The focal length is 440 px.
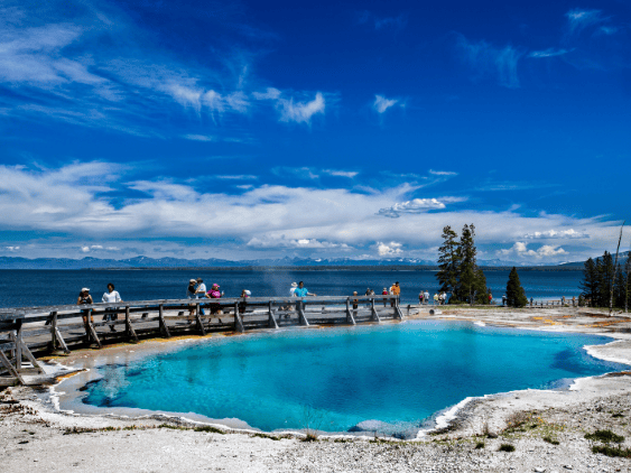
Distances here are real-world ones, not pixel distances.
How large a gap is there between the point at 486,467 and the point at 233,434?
15.0 ft

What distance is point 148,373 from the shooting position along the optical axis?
45.4 ft

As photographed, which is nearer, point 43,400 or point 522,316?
point 43,400

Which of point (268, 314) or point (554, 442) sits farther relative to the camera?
point (268, 314)

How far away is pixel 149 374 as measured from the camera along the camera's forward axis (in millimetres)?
13722

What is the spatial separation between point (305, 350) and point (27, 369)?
409 inches

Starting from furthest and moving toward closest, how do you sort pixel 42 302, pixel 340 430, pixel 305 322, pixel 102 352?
pixel 42 302 > pixel 305 322 > pixel 102 352 > pixel 340 430

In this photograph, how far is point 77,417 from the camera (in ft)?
29.7

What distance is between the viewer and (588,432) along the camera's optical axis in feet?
25.8

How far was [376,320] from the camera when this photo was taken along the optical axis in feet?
92.7

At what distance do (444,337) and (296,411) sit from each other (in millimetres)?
14182

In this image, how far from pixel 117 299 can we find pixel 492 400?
1519 centimetres

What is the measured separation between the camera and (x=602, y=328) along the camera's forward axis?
24513 millimetres

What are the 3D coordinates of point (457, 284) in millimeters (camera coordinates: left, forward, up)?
(-18824, 57970, -6379)

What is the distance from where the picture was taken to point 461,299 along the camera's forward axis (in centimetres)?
5719

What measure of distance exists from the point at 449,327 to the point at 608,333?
7.95m

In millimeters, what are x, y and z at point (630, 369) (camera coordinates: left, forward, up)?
(-10170, 14210, -4309)

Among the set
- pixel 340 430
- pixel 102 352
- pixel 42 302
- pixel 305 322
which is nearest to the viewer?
pixel 340 430

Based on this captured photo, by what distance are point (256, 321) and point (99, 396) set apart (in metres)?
12.7

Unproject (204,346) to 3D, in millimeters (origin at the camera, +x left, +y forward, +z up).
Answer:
(4802, 18798, -4796)

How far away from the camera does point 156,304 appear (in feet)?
63.3

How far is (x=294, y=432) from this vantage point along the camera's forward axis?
8.82 meters

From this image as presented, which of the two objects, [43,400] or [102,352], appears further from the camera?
[102,352]
